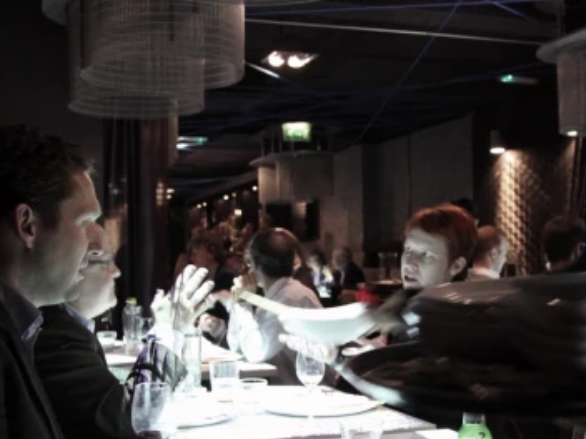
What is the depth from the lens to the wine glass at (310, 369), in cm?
268.8
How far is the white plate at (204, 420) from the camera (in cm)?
252.9
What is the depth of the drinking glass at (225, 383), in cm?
282.8
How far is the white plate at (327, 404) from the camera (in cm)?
274.8
